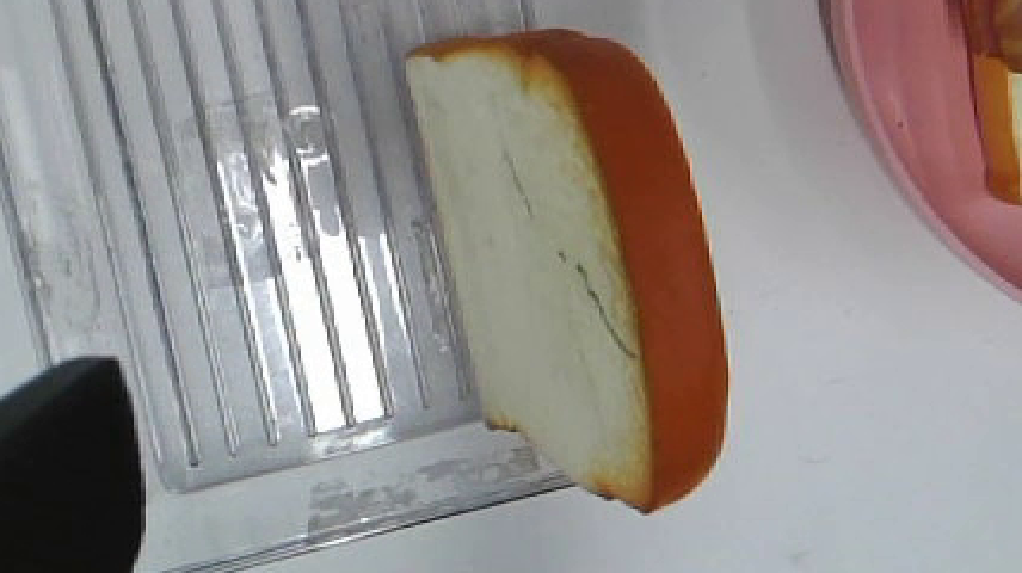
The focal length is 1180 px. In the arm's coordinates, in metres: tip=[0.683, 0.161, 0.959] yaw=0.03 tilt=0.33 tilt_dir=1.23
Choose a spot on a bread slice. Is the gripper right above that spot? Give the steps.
Bread slice: pixel (555, 163)
Going straight down, the gripper lands at: (509, 229)
Offset right in the picture ~ 0.007 m
Offset up in the picture ~ 0.018 m
Picture right, in the arm's axes = (cos(yaw), sin(yaw)) = (cos(0.03), sin(0.03)) = (1.000, 0.030)
Picture up, in the arm's axes = (-sin(yaw), cos(yaw)) = (-0.030, 1.000)
Move = offset right * picture right + offset up * picture up = 0.007 * (1.000, 0.030) + 0.018 * (-0.030, 1.000) = (0.006, 0.018) m
Goal = tip + move = (0.683, 0.161) + (0.006, 0.018) = (0.689, 0.179) m
Length of the move = sqrt(0.006**2 + 0.018**2) = 0.019 m
Lined up (within 0.02 m)? 0.019 < 0.02, so yes
